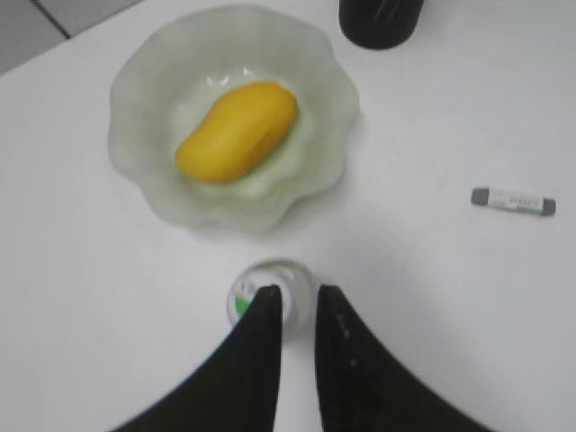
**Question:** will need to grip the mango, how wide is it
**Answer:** 6.3 cm.

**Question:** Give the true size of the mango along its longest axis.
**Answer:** 10.6 cm.

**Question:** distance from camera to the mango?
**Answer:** 36.8 cm.

